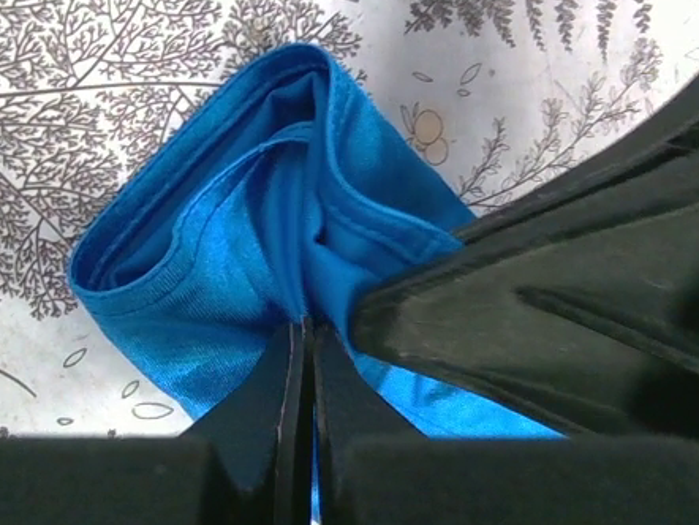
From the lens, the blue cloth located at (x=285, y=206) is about 15.7 cm away.
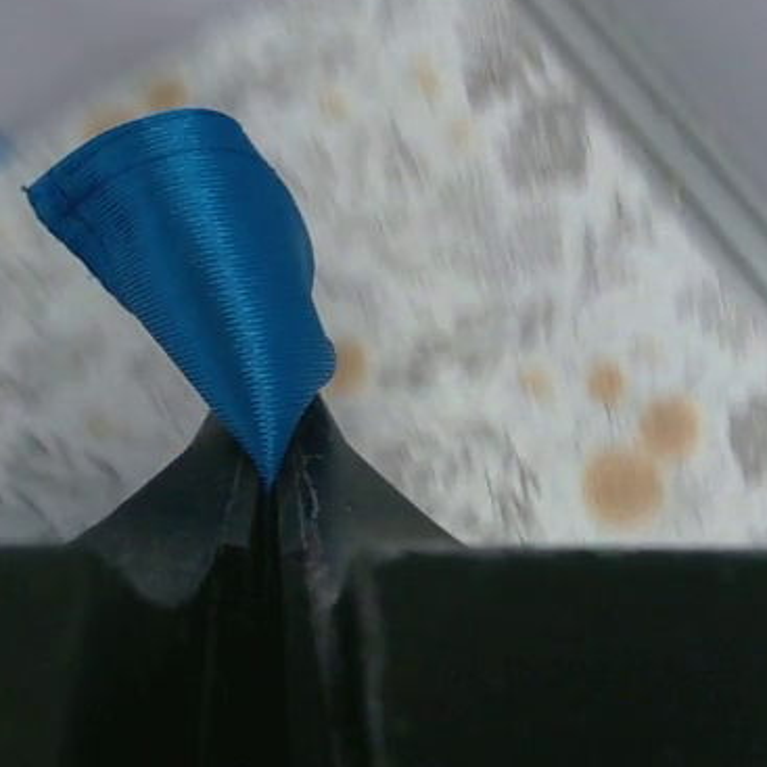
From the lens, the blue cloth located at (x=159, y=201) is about 12.2 cm away.
